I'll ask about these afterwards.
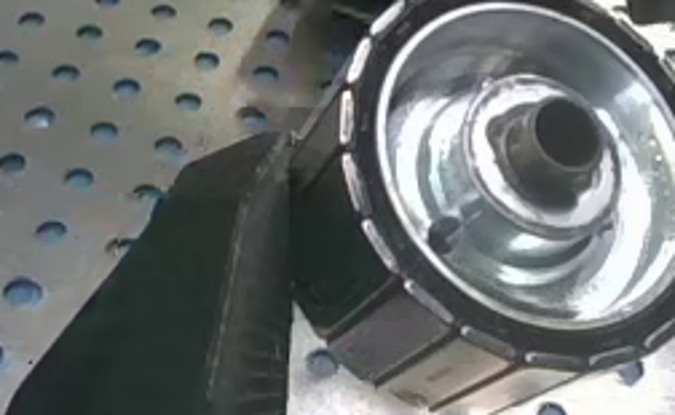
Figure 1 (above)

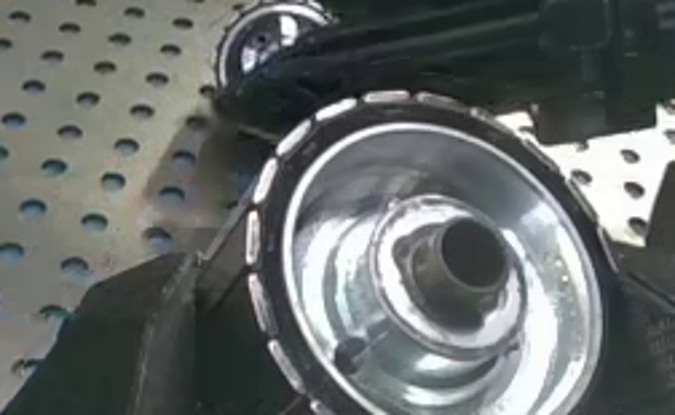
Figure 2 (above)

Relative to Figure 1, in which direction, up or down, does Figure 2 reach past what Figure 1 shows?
up
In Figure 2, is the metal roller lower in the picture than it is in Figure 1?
yes
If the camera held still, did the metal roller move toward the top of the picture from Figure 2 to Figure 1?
yes
